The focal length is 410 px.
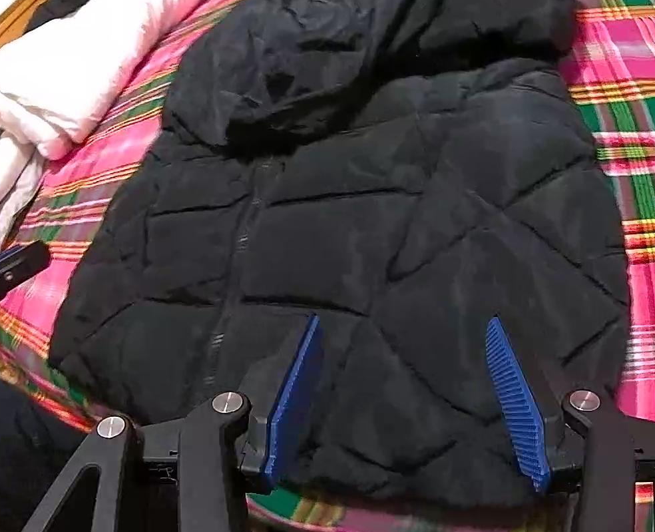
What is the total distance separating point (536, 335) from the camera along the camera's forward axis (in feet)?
0.59

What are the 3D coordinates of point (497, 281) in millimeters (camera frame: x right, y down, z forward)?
(88, 9, 201)

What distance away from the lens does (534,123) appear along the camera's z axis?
0.23 meters

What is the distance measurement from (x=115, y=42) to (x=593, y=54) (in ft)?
3.07

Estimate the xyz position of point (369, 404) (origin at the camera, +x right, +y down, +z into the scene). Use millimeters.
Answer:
(20, 72, 206)

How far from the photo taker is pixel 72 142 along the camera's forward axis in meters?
0.75

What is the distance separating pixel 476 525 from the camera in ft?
0.58

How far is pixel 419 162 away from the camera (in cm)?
26.5

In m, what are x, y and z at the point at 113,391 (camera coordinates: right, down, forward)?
(-0.189, 0.111, 0.312)

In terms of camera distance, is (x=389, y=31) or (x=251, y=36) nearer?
(x=389, y=31)

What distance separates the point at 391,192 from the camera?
265 millimetres

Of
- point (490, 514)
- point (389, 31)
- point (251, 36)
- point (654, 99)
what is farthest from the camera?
point (251, 36)

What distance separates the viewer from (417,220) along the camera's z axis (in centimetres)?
24.5

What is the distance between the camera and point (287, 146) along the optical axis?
13.22 inches

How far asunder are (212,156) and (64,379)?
0.959 ft

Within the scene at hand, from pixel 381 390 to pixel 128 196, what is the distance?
0.37 meters

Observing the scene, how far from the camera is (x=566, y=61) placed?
0.940ft

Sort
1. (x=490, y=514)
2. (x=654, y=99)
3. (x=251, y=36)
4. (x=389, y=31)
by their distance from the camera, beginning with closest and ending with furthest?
(x=490, y=514) → (x=654, y=99) → (x=389, y=31) → (x=251, y=36)

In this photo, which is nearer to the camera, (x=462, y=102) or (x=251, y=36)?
(x=462, y=102)

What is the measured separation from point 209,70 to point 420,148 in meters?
0.27

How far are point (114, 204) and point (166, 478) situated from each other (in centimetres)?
43.8

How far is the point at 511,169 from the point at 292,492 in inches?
9.60

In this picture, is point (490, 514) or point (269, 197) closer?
point (490, 514)
